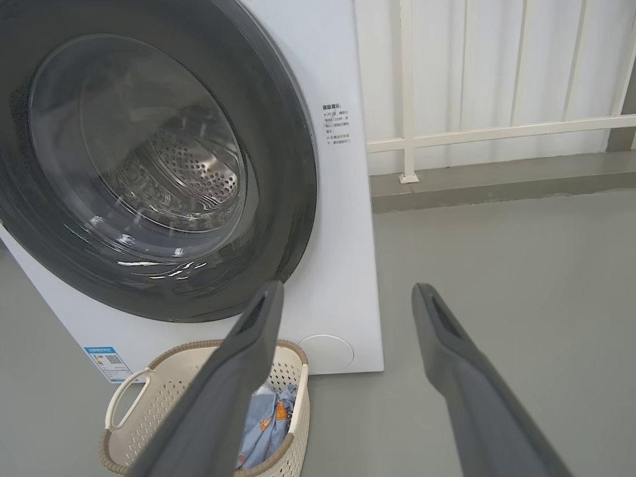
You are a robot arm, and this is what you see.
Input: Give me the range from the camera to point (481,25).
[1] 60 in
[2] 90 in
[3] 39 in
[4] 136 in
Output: 3
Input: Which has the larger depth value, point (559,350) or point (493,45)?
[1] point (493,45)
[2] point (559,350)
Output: 1
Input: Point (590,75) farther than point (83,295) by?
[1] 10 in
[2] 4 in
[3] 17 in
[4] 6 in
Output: 3
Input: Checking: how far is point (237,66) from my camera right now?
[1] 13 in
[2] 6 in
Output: 1
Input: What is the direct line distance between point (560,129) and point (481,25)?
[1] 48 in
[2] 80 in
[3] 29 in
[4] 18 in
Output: 4
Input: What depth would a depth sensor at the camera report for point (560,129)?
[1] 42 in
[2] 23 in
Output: 1
